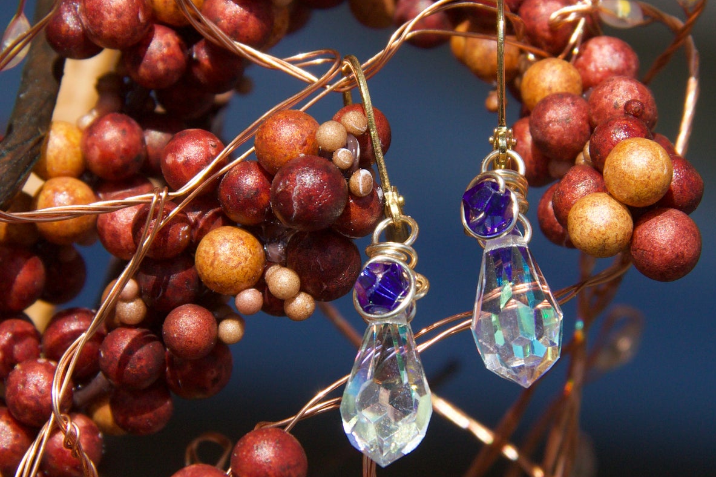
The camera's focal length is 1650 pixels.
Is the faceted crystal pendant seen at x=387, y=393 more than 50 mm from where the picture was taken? Yes
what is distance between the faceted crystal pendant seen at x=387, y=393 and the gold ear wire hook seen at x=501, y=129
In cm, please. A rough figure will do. Roughly 2 cm.
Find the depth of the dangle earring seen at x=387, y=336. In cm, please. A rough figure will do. Approximately 12 cm.
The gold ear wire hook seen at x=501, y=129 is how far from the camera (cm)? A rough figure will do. I'd say 13 cm.
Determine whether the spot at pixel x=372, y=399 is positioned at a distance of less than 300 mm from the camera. Yes
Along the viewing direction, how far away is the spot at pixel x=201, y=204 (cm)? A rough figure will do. I'd say 13 cm.
